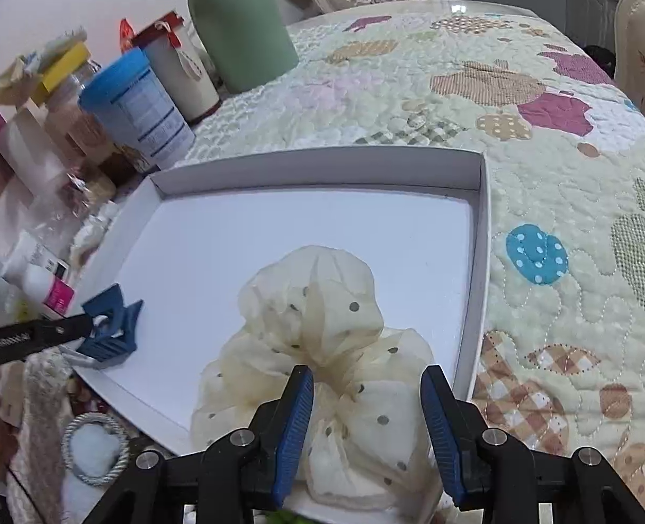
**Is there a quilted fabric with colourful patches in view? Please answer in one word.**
Yes

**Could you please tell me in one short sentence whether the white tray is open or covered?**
The white tray is open at the top.

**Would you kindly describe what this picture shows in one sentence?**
Black gripper jaws with blue pads reach toward a cream dotted scrunchie in a shallow white tray, with a patchwork quilt to the right and assorted containers to the left.

**Which is closest to the camera between point (412, 169) and point (569, 276)?**
point (569, 276)

**What is the direct line distance between the cream dotted scrunchie at (316, 336) and point (551, 251)? Measure in centimeters.**
14.7

**Please tell me the depth of the cream dotted scrunchie at (316, 336) as seen from the camera. Measure in centimeters.**
13.7

**distance from camera to point (358, 150)? Measure in centimeters.**
22.1

